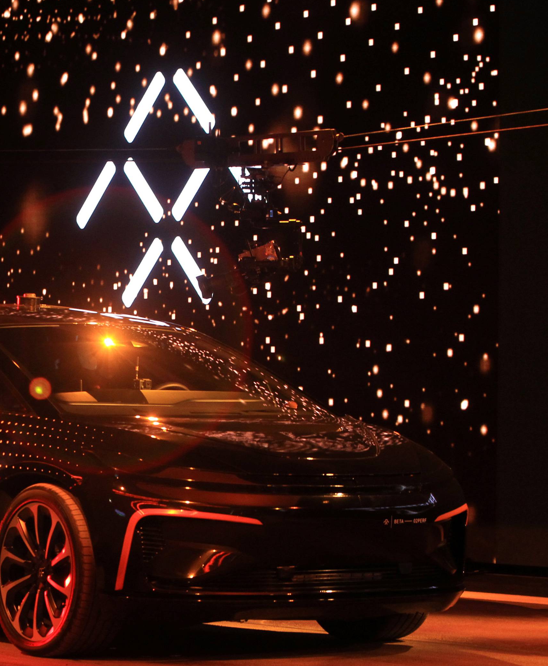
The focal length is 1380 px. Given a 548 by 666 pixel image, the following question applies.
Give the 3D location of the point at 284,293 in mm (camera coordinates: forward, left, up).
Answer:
(13987, -106, 402)

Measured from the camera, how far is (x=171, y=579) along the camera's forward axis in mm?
5424

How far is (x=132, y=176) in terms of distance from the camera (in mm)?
15680

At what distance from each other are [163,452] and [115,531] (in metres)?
0.38

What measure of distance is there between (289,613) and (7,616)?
122 cm

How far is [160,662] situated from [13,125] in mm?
12607

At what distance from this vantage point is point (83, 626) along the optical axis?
5465 millimetres

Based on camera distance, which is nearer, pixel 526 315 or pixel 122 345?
pixel 122 345

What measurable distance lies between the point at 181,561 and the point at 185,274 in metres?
9.78

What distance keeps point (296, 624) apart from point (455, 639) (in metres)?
0.87

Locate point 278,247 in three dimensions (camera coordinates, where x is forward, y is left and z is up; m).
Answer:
(13.15, -0.05, 0.81)

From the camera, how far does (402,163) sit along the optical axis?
12.9 metres

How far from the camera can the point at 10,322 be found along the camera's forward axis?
22.0 feet

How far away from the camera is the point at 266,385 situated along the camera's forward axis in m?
7.18

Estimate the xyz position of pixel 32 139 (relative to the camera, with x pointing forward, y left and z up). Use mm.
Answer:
(17057, 2987, 2388)

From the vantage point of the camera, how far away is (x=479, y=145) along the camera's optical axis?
12.2 m

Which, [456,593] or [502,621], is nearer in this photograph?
[456,593]

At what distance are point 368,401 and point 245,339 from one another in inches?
71.6

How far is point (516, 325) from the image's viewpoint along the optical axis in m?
11.9

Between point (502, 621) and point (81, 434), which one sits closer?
point (81, 434)

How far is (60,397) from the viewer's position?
6.12 metres

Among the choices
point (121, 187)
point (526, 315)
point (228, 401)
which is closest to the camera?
point (228, 401)

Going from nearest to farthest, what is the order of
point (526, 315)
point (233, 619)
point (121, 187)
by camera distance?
point (233, 619), point (526, 315), point (121, 187)
